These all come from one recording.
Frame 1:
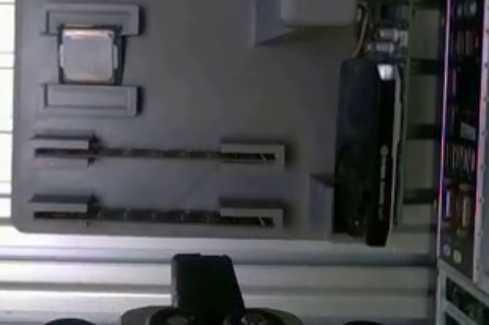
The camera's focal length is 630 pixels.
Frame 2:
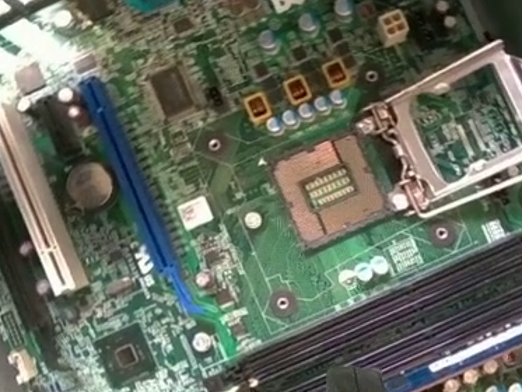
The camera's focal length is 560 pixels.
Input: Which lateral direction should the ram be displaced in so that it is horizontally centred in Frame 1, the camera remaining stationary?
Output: right
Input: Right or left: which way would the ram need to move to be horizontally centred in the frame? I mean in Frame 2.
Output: left
